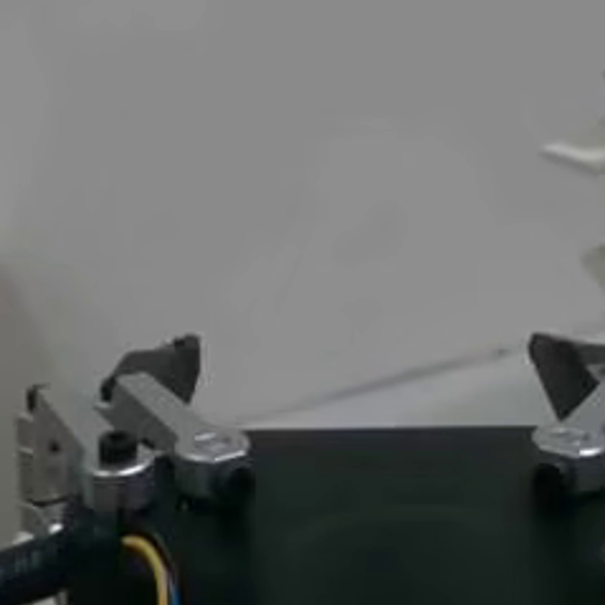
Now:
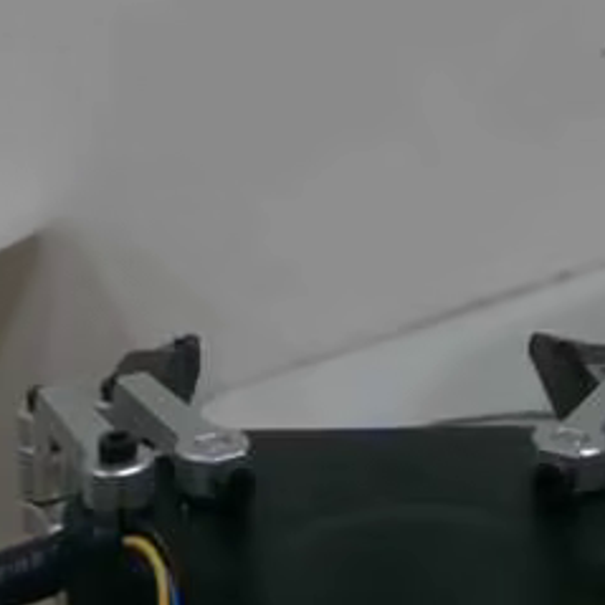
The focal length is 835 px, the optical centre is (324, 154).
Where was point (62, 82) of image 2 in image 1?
[9, 120]
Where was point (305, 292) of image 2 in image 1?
[240, 350]
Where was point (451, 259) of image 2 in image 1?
[389, 326]
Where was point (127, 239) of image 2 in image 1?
[63, 283]
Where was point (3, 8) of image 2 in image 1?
out of view
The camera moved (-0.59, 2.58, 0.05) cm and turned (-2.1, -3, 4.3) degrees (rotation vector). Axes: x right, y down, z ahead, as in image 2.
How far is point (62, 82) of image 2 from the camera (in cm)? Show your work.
Match in image 1: (9, 120)
Lens distortion: small
With the camera's turn undone = (9, 120) rotated by (2.1, 3, -4.3) degrees = (55, 112)
Disparity in y = 112 - 82 = 30 px
Pixels from centre = 112 - 154 = -42 px
Depth = (focal length · move down - pixels from centre · move ahead) / disparity = (835 · 2.58 - (-42) · 0.05) / 30 = (2154.3 - (-2.1)) / 30 = 2156.4 / 30 = 71.9 cm
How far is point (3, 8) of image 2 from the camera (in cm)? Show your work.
Match in image 1: out of view, so can't triangulate
Depth ≈ 71.1 cm
